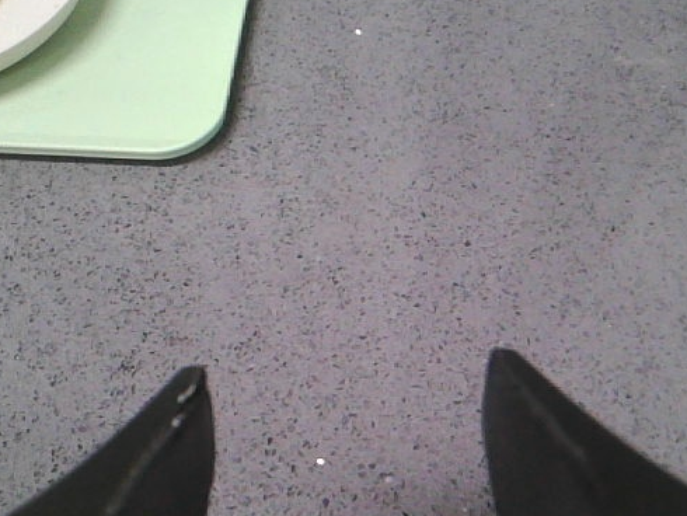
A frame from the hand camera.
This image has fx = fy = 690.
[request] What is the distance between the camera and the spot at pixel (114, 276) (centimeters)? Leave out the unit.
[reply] 32.7
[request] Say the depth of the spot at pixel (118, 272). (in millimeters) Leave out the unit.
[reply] 328
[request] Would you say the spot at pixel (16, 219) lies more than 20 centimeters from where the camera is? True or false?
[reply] True.
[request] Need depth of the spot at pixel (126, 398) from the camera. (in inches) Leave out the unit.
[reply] 11.6
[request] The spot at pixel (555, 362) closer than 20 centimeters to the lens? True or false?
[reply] False.
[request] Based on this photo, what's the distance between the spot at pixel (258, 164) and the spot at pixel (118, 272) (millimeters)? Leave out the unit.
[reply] 91
